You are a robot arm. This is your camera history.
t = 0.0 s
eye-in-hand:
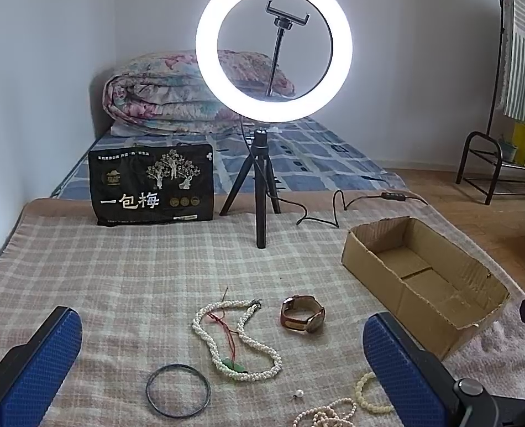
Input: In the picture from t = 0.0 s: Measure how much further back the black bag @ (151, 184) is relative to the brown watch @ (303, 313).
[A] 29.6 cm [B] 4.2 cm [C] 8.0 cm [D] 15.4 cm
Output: [D]
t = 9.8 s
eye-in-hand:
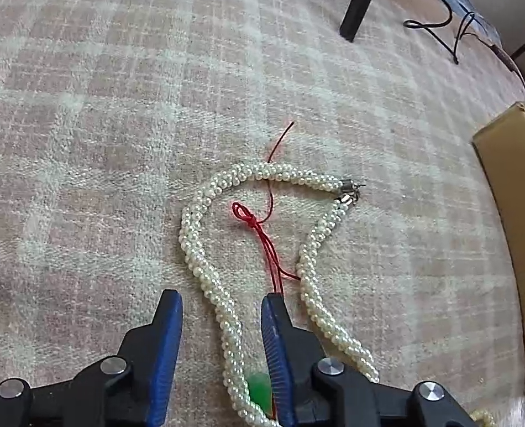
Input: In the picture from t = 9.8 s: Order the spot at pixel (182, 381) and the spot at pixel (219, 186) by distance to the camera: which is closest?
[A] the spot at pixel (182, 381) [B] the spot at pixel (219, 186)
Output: [A]
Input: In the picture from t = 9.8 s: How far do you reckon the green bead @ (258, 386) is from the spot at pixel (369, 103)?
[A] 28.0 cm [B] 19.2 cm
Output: [B]
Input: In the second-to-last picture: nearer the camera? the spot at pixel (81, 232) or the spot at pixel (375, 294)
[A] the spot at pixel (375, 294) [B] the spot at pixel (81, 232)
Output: [A]
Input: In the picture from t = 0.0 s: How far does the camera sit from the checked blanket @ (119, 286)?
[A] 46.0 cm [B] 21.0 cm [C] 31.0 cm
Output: [A]
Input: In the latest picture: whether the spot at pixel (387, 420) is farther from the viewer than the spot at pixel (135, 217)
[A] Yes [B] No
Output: [B]
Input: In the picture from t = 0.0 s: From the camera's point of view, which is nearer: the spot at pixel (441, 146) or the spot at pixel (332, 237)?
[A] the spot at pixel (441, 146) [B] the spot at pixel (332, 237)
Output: [B]
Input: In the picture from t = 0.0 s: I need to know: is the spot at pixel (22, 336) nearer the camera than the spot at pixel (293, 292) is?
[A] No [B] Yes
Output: [B]
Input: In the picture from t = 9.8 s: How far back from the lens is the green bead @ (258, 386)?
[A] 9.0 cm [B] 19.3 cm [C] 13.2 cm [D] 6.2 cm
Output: [C]
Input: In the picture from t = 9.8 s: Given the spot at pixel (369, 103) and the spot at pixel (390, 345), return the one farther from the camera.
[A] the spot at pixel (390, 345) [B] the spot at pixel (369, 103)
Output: [B]
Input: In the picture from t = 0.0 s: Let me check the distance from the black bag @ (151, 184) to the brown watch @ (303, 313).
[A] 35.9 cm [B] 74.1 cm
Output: [A]
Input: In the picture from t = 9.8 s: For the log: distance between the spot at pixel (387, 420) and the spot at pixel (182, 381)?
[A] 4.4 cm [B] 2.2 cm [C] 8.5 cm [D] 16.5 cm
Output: [C]
